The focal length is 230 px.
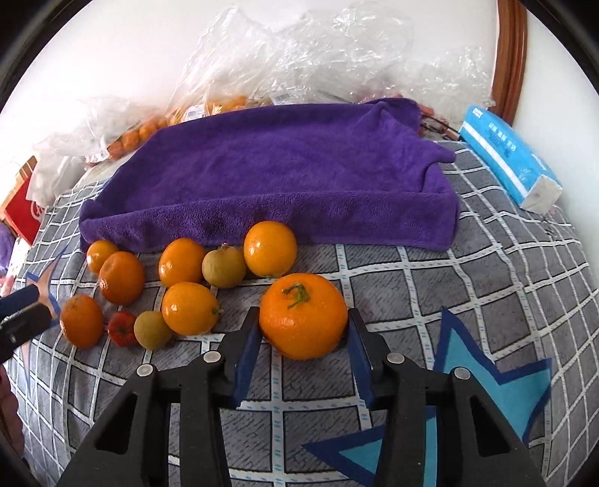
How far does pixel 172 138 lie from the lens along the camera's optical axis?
256 mm

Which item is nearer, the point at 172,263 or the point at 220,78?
the point at 172,263

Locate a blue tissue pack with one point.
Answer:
(508,153)

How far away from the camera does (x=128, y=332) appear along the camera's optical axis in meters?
0.107

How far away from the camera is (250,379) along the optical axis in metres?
0.080

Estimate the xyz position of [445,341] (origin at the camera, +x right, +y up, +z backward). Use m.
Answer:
(0.083, -0.050, -0.110)

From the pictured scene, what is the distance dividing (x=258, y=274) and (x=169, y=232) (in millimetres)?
77

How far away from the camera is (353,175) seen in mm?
194

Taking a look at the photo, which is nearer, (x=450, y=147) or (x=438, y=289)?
(x=438, y=289)

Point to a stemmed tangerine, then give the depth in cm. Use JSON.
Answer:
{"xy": [303, 320], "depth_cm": 9.5}

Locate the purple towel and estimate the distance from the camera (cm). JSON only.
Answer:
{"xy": [270, 172], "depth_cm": 21.1}

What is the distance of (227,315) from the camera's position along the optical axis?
130mm

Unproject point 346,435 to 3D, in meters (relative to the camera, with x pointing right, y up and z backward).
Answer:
(0.020, -0.085, -0.084)

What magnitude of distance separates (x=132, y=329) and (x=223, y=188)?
14.6 cm

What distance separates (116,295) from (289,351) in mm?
128

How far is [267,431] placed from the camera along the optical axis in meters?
0.086

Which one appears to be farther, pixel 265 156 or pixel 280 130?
pixel 280 130

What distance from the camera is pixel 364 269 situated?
0.144 m

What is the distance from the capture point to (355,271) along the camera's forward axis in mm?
144
